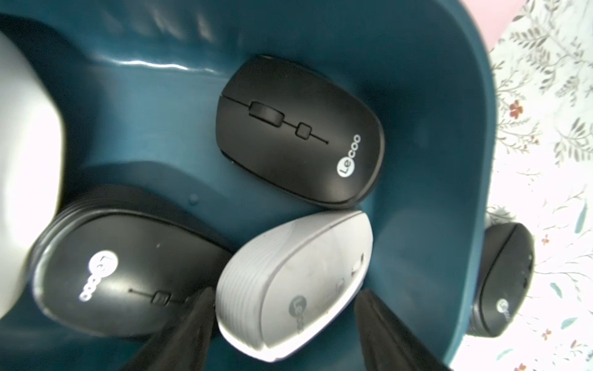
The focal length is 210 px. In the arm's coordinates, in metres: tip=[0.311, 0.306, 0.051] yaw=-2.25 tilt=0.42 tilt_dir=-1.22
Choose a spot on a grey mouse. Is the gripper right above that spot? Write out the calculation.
Grey mouse: pixel (295, 289)
Spot straight below the gripper: (288, 300)
Error right in the picture ≈ 0.001 m
Error up in the picture ≈ 0.010 m
Picture right, in the arm's axes = (cos(yaw), sin(yaw)) = (cos(-2.25), sin(-2.25)) = (-0.628, -0.778)
Picture up, in the arm's axes = (-sin(yaw), cos(yaw)) = (0.778, -0.628)
Move = error right × picture right + error up × picture up = 0.001 × (-0.628, -0.778) + 0.010 × (0.778, -0.628) = (0.007, -0.007) m
Target = tip + move = (0.311, 0.306) + (0.007, -0.007) = (0.318, 0.299) m
Length of the move = √(0.007² + (-0.007)²) = 0.010 m
Lined up (within 0.02 m)? 0.010 < 0.02, so yes
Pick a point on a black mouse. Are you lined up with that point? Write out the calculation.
Black mouse: pixel (128, 273)
Spot straight below the gripper: (288, 300)
Error right in the picture ≈ -0.067 m
Error up in the picture ≈ 0.016 m
Picture right, in the arm's axes = (cos(yaw), sin(yaw)) = (cos(-2.25), sin(-2.25)) = (-0.628, -0.778)
Picture up, in the arm's axes = (-sin(yaw), cos(yaw)) = (0.778, -0.628)
Move = error right × picture right + error up × picture up = -0.067 × (-0.628, -0.778) + 0.016 × (0.778, -0.628) = (0.055, 0.042) m
Target = tip + move = (0.311, 0.306) + (0.055, 0.042) = (0.366, 0.348) m
Length of the move = √(0.055² + 0.042²) = 0.069 m
Lined up (within 0.02 m)? 0.069 ≥ 0.02, so no
